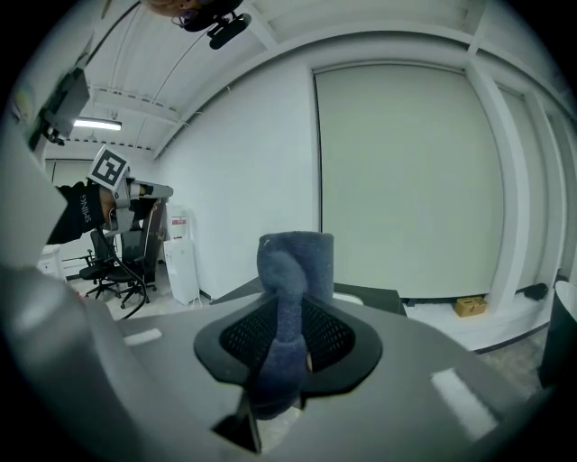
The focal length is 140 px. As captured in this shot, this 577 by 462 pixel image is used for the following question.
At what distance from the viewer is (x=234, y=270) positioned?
1234 millimetres

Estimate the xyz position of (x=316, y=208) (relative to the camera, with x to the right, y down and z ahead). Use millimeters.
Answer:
(187, -131, 929)

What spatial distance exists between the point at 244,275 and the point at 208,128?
5.775 feet

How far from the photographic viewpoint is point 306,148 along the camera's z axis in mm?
823

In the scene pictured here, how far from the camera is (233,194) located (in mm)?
1144

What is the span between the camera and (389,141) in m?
0.686

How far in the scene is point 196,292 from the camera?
1572 millimetres

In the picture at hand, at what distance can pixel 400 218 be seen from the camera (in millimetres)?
719

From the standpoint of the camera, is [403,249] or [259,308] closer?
[259,308]

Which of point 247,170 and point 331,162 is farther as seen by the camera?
point 247,170

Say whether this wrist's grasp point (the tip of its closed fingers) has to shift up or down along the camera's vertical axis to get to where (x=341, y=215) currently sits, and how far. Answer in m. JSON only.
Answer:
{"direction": "up", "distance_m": 0.139}

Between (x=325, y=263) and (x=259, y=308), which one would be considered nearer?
(x=259, y=308)

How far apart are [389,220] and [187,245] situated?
210.9 centimetres

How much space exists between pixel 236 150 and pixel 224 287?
1.417 meters

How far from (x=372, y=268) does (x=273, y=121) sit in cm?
132.1

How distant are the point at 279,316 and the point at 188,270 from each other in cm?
198.6

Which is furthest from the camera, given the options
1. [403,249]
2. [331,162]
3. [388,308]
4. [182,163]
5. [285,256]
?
[182,163]

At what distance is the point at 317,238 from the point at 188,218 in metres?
2.020

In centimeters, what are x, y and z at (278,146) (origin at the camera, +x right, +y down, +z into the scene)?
(-8.9, -59.8, 90.9)

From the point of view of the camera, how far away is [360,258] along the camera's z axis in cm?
86.0

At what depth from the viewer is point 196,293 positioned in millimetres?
1571

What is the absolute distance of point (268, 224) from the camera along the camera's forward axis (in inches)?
39.62

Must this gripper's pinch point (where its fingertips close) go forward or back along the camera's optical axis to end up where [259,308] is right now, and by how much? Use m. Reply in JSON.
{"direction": "back", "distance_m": 0.027}

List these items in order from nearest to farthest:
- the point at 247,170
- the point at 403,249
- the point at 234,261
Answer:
1. the point at 403,249
2. the point at 247,170
3. the point at 234,261

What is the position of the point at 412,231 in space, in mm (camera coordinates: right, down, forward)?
(776, 24, 688)

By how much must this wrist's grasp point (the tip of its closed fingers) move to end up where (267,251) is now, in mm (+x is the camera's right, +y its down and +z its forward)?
(-12, -33, 3)

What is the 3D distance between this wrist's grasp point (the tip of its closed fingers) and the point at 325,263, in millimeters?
42
